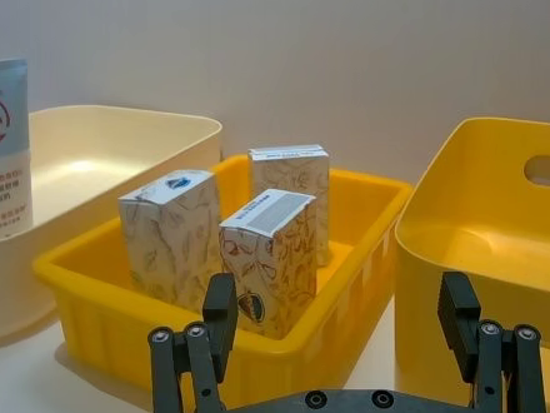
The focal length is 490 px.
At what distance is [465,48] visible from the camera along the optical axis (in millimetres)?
430

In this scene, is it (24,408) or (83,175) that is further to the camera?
(83,175)

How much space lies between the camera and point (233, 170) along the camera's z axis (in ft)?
1.538

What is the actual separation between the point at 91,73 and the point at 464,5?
1.518 ft

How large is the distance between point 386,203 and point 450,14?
181 mm

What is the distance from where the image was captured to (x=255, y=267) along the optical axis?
0.275m

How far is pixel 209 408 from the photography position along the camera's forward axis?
127mm

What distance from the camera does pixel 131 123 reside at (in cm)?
62.3

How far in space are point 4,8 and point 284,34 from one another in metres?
0.420

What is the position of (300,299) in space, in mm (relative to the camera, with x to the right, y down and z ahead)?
(16, 57, 306)

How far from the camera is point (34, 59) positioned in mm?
685

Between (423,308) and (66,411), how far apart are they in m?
0.213

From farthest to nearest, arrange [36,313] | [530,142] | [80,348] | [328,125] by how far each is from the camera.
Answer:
[328,125] → [530,142] → [36,313] → [80,348]

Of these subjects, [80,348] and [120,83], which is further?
[120,83]

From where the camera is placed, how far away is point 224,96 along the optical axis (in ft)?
1.855

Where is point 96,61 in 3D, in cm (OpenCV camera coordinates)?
(-22.6, -18.4, 63.4)

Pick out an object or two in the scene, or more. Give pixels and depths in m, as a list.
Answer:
- cartons [268,260]: 0.269 m

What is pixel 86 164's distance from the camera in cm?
65.1
